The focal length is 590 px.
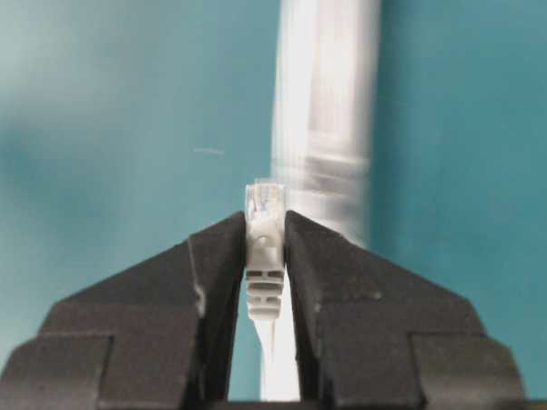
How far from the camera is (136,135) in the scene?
27.7 centimetres

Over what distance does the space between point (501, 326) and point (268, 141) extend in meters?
0.130

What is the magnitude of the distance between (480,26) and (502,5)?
0.050 feet

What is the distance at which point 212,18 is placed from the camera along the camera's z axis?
0.287 meters

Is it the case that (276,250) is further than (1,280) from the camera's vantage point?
No

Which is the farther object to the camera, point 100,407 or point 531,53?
point 531,53

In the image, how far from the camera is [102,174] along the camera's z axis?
0.274m

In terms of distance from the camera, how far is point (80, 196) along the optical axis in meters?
0.272

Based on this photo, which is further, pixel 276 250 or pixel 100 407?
pixel 276 250

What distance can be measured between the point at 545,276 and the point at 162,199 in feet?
0.562

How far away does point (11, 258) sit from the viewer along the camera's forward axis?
268 millimetres

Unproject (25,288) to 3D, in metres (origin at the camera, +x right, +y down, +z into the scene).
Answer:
(-0.111, 0.038, 0.265)

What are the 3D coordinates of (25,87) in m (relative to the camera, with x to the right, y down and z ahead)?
(-0.119, -0.056, 0.284)

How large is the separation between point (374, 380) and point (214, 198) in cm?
20.4

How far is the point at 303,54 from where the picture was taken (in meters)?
0.257

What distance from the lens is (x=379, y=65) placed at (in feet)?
0.908

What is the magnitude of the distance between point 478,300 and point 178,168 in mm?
145

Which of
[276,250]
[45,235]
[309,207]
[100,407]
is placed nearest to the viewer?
[100,407]

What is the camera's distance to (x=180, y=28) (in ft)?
0.941

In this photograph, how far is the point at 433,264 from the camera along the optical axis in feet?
0.840

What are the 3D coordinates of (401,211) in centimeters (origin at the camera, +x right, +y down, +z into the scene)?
(5.7, 0.3, 26.2)

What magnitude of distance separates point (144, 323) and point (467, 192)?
0.695 feet

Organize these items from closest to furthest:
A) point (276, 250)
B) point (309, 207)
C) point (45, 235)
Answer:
point (276, 250)
point (309, 207)
point (45, 235)
